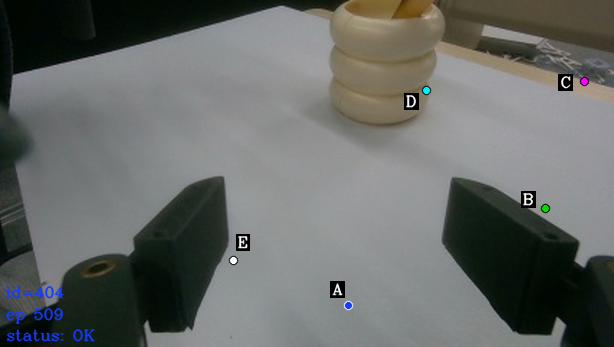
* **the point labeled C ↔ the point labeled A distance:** 46.4 centimetres
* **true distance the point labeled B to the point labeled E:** 23.0 centimetres
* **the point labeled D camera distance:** 31.4 centimetres
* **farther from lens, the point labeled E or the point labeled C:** the point labeled C
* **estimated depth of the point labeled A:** 18.6 centimetres
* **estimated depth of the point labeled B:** 23.3 centimetres
